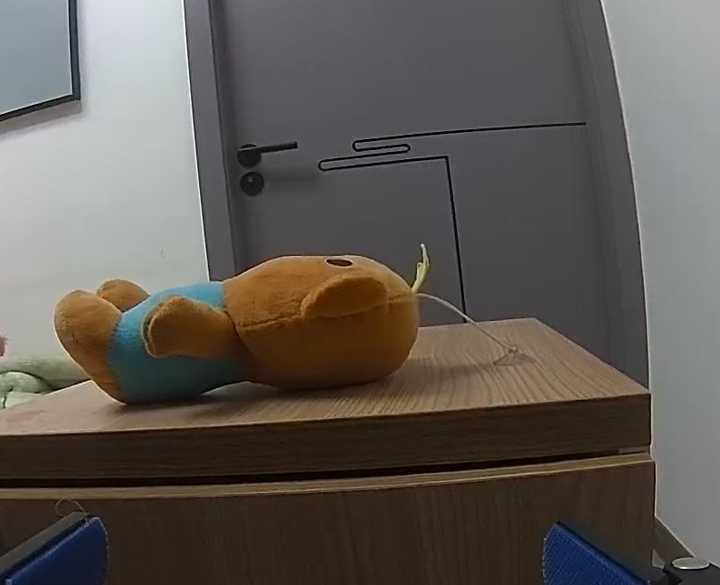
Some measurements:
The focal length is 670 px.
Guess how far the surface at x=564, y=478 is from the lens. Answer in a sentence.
The surface at x=564, y=478 is at a depth of 27.1 cm.
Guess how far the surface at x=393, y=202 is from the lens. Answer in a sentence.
The surface at x=393, y=202 is at a depth of 149.1 cm.
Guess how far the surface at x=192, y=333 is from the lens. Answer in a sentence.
The surface at x=192, y=333 is at a depth of 33.2 cm.
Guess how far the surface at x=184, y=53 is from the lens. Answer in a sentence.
The surface at x=184, y=53 is at a depth of 144.7 cm.
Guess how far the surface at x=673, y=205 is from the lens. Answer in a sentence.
The surface at x=673, y=205 is at a depth of 118.9 cm.
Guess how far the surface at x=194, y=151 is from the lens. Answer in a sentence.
The surface at x=194, y=151 is at a depth of 145.3 cm.
